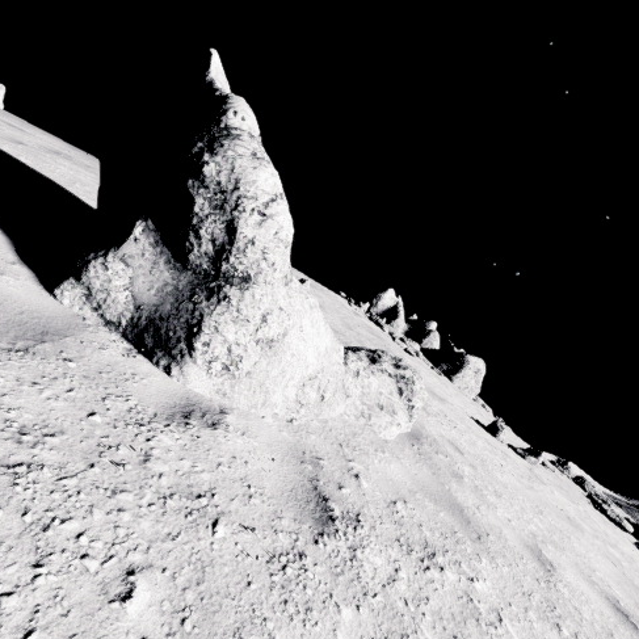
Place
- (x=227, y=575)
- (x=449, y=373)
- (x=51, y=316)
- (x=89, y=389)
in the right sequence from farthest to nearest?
(x=449, y=373)
(x=51, y=316)
(x=89, y=389)
(x=227, y=575)

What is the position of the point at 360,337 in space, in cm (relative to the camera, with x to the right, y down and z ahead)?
(113, 55, 1173)

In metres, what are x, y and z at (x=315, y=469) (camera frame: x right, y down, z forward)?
(-0.03, 1.19, 3.25)

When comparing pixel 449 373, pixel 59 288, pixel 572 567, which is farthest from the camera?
pixel 449 373

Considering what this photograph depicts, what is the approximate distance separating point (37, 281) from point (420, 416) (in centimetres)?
615

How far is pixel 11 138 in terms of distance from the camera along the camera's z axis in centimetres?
761

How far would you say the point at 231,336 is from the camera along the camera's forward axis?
329 cm

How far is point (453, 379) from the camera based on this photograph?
27.0 meters

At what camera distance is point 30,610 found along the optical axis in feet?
4.04

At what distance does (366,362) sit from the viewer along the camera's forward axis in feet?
18.5

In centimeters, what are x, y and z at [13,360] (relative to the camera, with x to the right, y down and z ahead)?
(-172, 23, 229)

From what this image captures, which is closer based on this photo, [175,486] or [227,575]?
[227,575]

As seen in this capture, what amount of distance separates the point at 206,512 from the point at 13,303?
2034 millimetres

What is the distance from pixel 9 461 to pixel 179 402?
130cm

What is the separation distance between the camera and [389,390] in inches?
220

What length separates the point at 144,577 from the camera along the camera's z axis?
1.56m

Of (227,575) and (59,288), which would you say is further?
(59,288)

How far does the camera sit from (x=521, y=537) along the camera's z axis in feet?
15.8

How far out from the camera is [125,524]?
173 cm

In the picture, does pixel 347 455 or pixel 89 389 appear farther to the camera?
pixel 347 455

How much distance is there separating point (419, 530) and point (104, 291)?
3.16 metres

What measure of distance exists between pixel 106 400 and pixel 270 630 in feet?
5.10

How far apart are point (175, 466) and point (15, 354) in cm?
113
